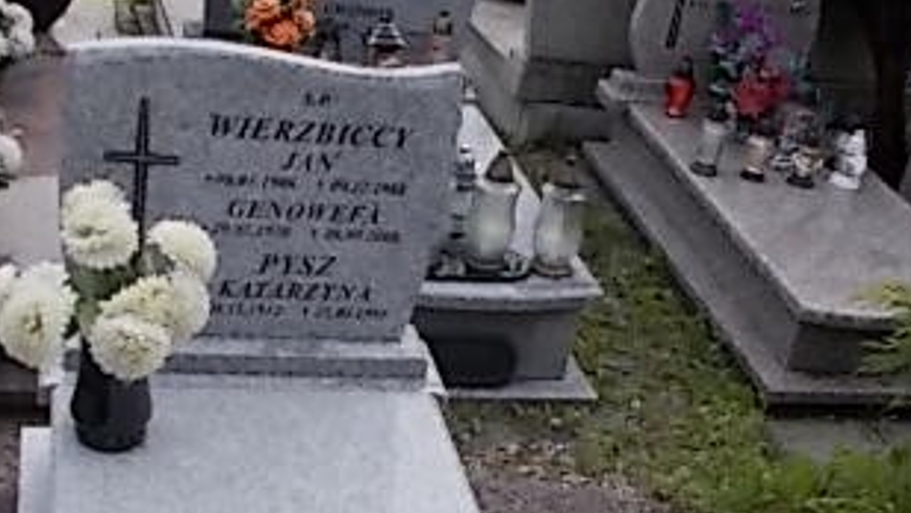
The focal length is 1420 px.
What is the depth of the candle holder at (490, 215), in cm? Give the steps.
Endpoints: (502, 158), (482, 272)
Real span ≈ 26.5 cm
Span in the image = sqrt((502 - 482)^2 + (272 - 158)^2) = 116 px
Depth = focal length * real span / span in the image = 1420 * 26.5 / 116 = 324.4 cm
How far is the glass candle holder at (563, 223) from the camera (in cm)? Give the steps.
Endpoints: (566, 182), (551, 276)
Real span ≈ 23.7 cm
Span in the image = sqrt((566 - 551)^2 + (276 - 182)^2) = 95 px
Depth = focal length * real span / span in the image = 1420 * 23.7 / 95 = 354.3 cm
